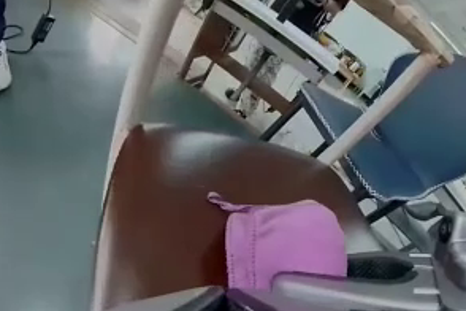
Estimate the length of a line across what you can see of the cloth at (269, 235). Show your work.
Physical size: about 8.7 cm
Endpoints: (225, 243), (339, 224)
Size in pixels = sqrt((339 - 225)^2 + (243 - 224)^2) = 116 px
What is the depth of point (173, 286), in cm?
16.5
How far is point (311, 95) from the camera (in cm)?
58.6
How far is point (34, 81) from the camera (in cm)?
71.0
